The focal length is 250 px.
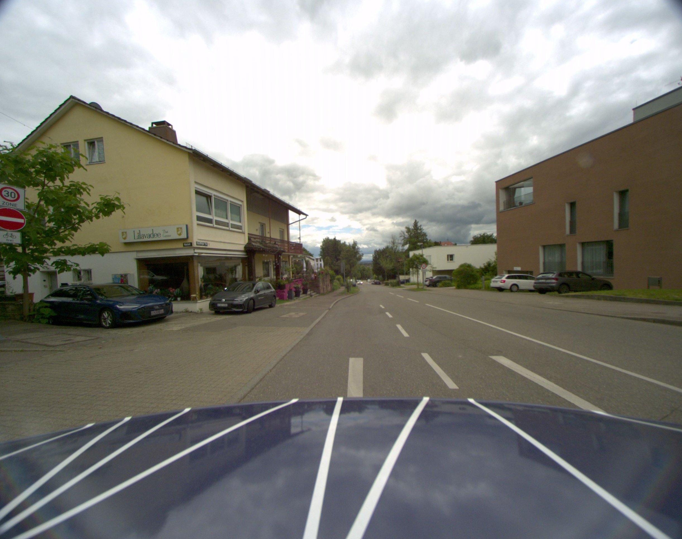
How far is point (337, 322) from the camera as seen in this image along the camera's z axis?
9.46 m

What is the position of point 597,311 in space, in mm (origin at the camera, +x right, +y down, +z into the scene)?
(10235, 1668, 10138)

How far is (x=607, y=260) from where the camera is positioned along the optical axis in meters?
19.7

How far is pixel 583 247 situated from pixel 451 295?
1031cm

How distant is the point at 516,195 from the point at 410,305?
70.1ft

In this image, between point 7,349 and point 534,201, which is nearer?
point 7,349

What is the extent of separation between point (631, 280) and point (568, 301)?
310 inches

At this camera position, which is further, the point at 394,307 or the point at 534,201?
the point at 534,201

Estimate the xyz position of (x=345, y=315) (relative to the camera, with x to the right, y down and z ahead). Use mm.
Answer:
(186, 2048, 11347)

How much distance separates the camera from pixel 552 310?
11132 millimetres

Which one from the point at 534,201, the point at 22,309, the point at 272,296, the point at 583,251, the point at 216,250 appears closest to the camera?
the point at 22,309

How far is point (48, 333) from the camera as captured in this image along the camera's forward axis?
776 centimetres

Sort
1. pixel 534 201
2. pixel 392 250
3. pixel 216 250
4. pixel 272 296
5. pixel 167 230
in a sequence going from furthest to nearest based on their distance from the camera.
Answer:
pixel 392 250, pixel 534 201, pixel 272 296, pixel 216 250, pixel 167 230

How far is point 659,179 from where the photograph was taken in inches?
589

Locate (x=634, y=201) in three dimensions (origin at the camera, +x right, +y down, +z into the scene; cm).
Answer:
(1859, -427, 1611)

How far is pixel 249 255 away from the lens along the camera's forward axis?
15382mm

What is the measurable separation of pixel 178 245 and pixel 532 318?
47.7 feet

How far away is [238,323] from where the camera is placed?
31.6 ft

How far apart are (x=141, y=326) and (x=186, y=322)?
1.44 metres

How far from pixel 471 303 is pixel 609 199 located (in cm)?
1314

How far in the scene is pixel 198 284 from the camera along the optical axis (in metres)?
11.8

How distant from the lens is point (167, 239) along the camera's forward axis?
1113cm

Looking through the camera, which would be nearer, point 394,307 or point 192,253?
point 192,253
